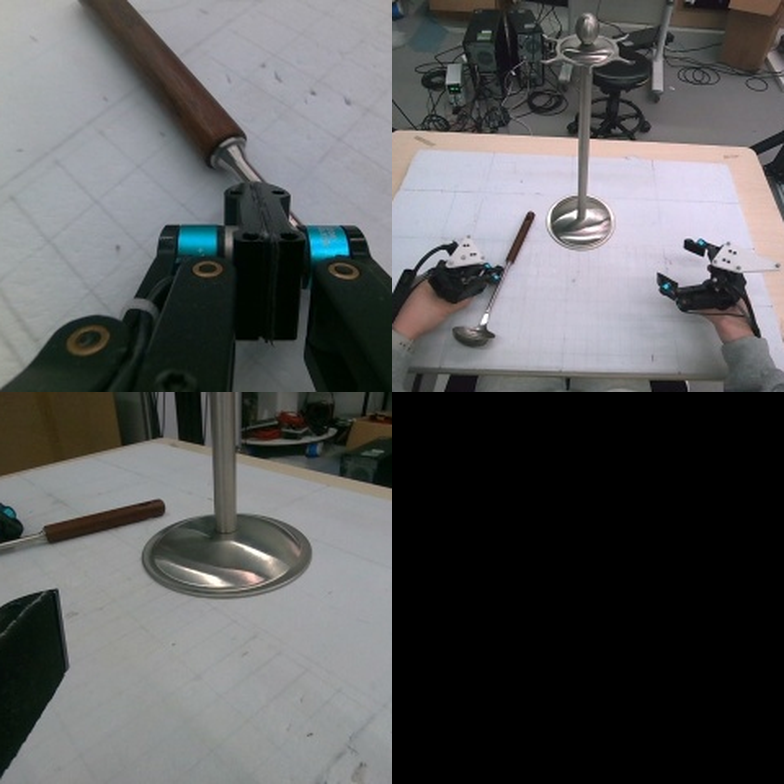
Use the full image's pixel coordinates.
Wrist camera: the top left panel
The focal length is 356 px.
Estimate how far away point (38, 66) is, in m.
0.157
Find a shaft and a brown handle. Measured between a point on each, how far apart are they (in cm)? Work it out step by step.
Shaft: pixel (242, 162), depth ≈ 10.8 cm
Brown handle: pixel (160, 74), depth ≈ 13.5 cm
Offset in the image plane ≈ 4.6 cm
Depth offset = 13.5 - 10.8 = 2.7 cm
Total distance = √(offset in the image plane² + depth offset²) = √(4.6² + 2.7²) = 5.3 cm
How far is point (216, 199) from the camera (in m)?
0.119
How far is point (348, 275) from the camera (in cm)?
6.7
